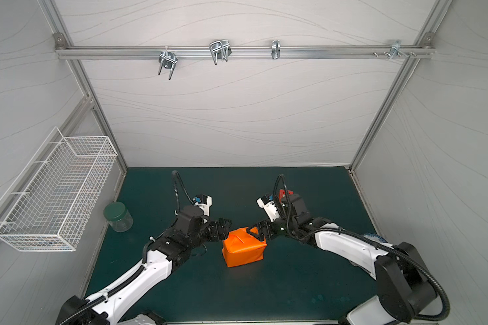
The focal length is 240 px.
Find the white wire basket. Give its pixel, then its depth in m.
(49, 204), 0.700 m
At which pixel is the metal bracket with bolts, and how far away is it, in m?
(396, 50), 0.786 m
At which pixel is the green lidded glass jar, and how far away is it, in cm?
(121, 219), 94.0 cm
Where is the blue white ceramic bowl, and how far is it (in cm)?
(373, 236), 93.9 cm
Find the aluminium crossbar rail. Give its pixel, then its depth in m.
(411, 52), 0.816 m
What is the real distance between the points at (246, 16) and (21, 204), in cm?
84.4
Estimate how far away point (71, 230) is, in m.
0.595
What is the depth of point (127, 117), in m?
1.039
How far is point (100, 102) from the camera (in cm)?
99.1
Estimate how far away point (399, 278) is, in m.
0.454
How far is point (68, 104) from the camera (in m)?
0.850
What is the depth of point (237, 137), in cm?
114.0
